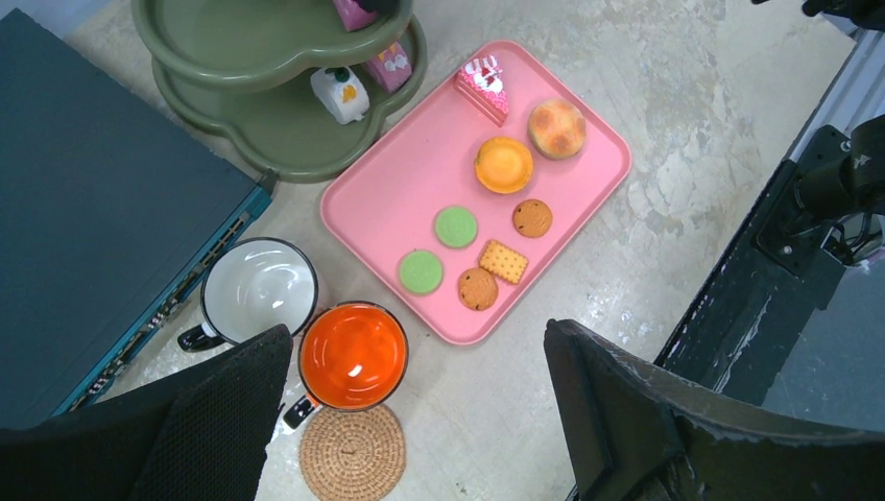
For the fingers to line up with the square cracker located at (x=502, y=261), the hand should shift 6 cm right.
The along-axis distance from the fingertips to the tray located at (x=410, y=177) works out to 30 cm.
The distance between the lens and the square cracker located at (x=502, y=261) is 47 cm.
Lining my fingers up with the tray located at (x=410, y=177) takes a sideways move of 3 cm left.
